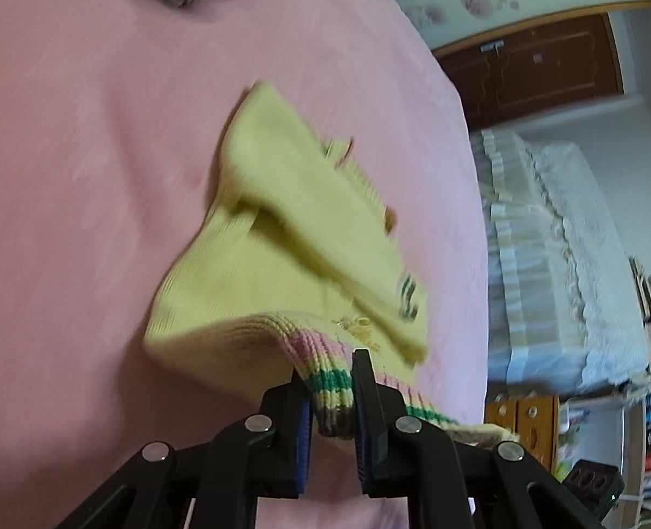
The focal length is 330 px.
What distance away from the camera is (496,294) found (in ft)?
4.383

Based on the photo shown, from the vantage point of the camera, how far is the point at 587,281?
119.5cm

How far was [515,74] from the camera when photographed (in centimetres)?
221.7

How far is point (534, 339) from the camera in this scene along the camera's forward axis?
112.3 cm

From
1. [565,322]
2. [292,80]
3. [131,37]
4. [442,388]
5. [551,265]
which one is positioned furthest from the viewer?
[551,265]

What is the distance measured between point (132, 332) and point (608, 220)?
207.7 centimetres

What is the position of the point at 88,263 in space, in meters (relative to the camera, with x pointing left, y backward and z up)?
(0.125, -0.144, 0.002)

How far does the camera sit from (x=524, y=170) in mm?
1590

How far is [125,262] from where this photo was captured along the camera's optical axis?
163 mm

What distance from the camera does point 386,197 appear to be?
44.3 cm

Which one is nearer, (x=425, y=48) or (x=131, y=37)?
(x=131, y=37)

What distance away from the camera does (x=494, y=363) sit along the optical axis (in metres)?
1.186

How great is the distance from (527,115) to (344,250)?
10.582ft

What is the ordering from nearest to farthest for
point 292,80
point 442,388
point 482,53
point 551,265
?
1. point 292,80
2. point 442,388
3. point 551,265
4. point 482,53

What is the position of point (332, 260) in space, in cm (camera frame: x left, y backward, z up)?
(-0.6, -27.9, 0.3)

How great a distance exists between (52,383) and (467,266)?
75.5 cm

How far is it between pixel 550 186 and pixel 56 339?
2.053 metres

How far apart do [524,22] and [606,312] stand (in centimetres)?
178.2

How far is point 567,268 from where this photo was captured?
1.241 m

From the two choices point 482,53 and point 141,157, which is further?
point 482,53

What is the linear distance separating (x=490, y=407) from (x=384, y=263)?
1197mm

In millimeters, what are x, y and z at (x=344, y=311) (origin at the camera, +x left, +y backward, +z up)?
(-17, -300, -42)

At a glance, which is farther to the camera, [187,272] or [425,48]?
[425,48]
